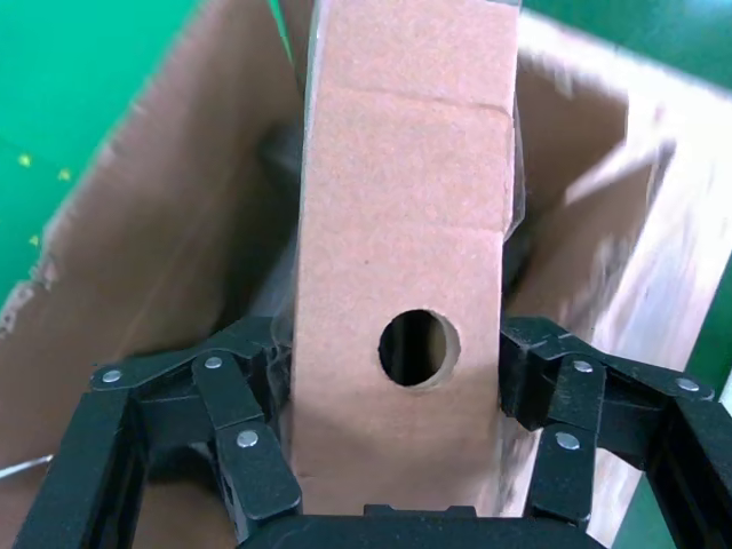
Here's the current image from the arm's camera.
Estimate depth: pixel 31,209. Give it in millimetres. about 522 millimetres
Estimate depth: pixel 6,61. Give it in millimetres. about 535 millimetres
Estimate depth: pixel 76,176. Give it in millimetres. about 522 millimetres
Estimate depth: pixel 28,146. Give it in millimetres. about 527 millimetres
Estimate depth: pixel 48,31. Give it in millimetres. about 535 millimetres
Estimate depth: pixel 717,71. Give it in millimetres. about 511 millimetres
